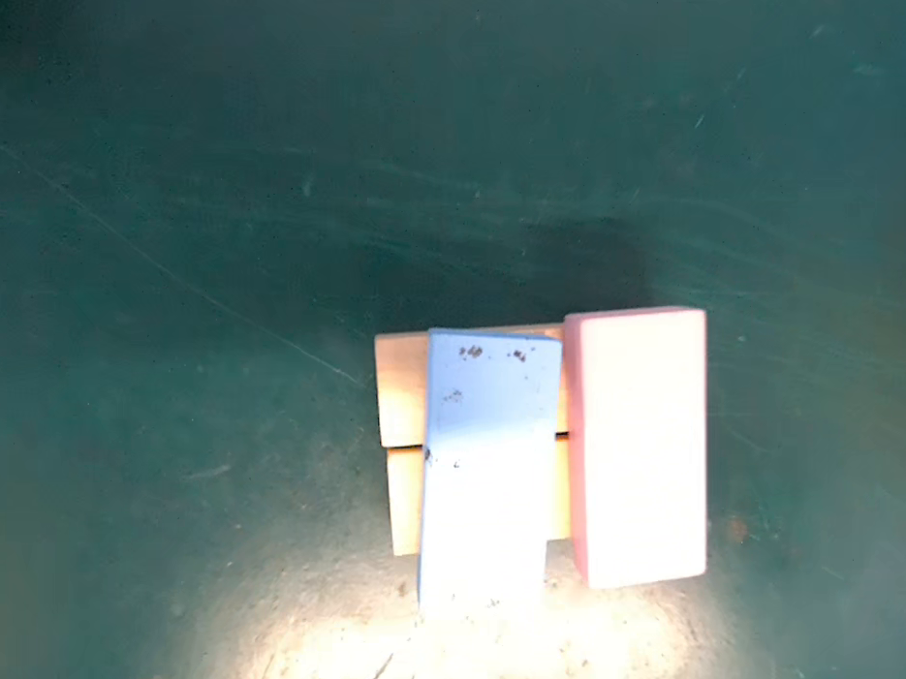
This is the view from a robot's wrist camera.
From the image, estimate how long the pink block at <635, 352> really is.
approximately 2.4 inches
What is the real-world size of the light-blue block at <493, 376> at its longest?
approximately 2.3 inches
